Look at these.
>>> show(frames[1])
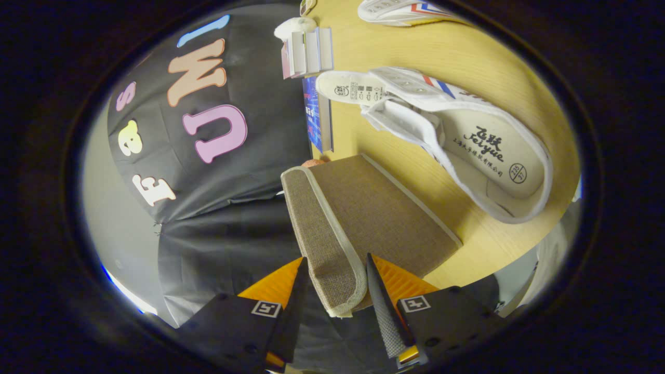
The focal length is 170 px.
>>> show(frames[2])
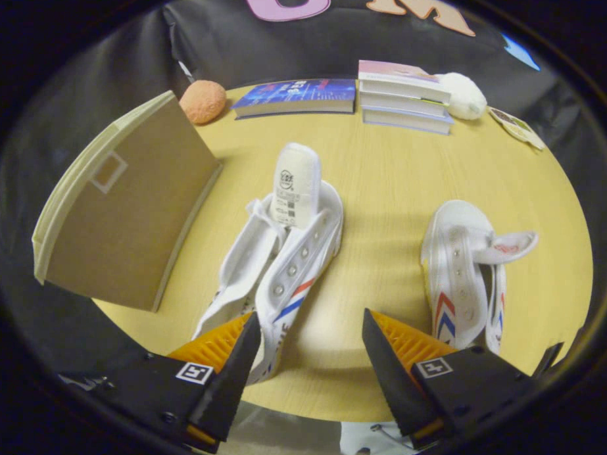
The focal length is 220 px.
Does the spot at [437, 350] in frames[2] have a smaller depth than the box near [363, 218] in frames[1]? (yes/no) yes
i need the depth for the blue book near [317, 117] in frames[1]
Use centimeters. 45 centimeters
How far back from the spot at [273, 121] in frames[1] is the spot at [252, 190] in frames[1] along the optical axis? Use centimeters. 22 centimeters
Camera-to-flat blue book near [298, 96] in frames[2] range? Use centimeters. 37 centimeters
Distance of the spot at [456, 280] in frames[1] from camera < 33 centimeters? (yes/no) yes
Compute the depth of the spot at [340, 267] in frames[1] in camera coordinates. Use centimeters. 15 centimeters
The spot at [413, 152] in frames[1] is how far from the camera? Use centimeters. 23 centimeters
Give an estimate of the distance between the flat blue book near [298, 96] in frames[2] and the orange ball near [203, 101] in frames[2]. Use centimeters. 24 centimeters
